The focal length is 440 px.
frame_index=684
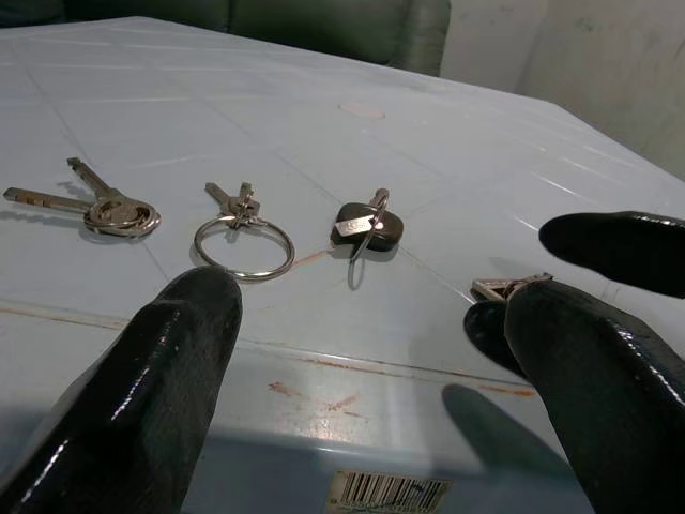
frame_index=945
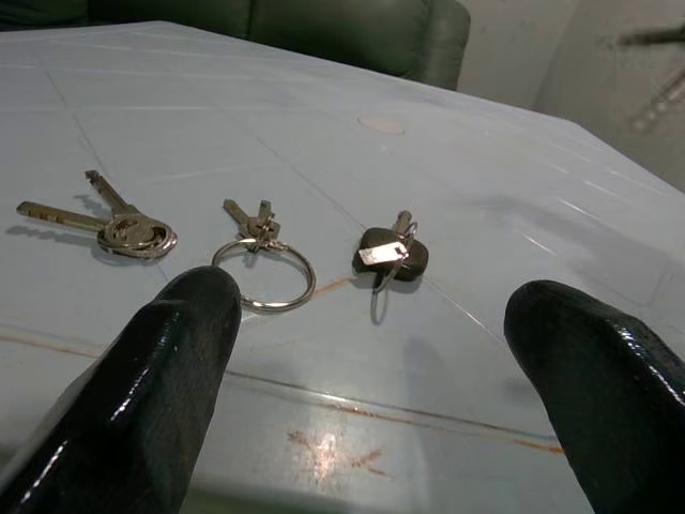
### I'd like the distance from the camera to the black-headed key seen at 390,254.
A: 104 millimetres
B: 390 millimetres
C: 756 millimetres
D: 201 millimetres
D: 201 millimetres

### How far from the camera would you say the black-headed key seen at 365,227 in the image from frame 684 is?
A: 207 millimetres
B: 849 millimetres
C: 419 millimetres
A: 207 millimetres

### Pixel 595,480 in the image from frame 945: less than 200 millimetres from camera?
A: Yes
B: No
A: Yes

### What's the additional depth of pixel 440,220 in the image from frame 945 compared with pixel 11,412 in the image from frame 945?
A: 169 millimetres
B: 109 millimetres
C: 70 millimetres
A: 169 millimetres

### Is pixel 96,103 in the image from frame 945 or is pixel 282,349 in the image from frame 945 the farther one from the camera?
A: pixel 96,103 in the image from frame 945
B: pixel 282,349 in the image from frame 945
A: pixel 96,103 in the image from frame 945

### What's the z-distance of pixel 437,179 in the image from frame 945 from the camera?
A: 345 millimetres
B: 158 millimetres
A: 345 millimetres

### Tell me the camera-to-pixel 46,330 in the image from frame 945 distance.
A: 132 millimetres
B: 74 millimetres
A: 132 millimetres

